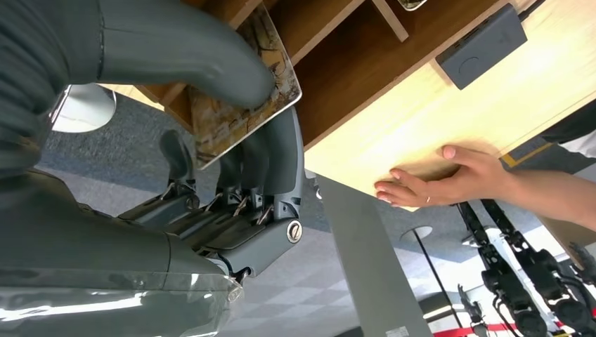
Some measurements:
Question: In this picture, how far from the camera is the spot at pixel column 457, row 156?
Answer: 42.5 cm

